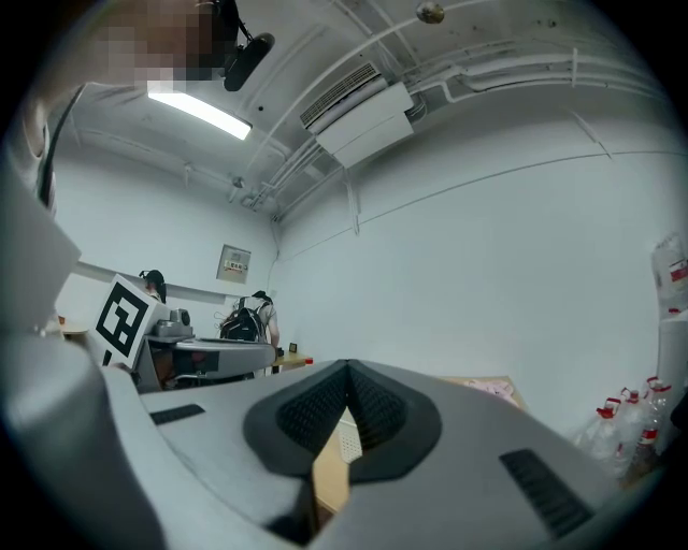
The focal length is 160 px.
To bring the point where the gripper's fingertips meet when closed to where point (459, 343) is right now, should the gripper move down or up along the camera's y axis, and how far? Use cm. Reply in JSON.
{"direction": "down", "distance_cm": 40.6}

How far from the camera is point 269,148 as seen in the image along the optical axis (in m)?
1.748

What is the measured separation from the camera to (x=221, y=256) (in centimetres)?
220.0

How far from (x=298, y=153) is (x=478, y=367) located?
2871 mm

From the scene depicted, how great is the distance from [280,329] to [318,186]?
2.316 meters

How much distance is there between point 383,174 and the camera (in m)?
1.704

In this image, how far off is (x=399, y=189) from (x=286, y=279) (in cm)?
204.4

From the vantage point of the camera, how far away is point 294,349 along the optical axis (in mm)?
2035

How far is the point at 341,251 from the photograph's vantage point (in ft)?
6.009

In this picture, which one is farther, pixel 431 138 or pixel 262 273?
pixel 262 273

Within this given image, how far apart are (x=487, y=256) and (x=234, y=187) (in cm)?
325.3

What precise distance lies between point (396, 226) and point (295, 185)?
200.4 centimetres

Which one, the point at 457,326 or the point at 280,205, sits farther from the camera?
the point at 280,205

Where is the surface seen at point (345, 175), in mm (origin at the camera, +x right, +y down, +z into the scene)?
(-6, -1334, 1931)

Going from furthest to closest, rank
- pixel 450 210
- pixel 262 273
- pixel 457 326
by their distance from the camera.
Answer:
pixel 262 273, pixel 450 210, pixel 457 326

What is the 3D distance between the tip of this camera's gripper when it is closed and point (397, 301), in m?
1.288

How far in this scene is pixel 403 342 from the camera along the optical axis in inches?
47.51

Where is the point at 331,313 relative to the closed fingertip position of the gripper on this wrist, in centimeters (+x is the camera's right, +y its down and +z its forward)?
(-15.2, 34.8, 165.6)

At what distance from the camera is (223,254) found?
2221mm

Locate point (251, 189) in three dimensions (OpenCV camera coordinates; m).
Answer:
(-1.587, -1.462, 2.295)

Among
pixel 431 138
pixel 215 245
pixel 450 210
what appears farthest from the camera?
pixel 215 245

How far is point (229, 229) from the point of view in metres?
2.334

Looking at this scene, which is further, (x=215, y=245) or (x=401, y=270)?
(x=215, y=245)

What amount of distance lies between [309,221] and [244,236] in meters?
1.217

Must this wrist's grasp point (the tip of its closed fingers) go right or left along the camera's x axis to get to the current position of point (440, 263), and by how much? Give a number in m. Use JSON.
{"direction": "right", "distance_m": 0.725}

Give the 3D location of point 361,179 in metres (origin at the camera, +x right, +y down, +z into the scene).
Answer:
(0.204, -1.266, 1.926)

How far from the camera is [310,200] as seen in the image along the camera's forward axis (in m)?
2.532
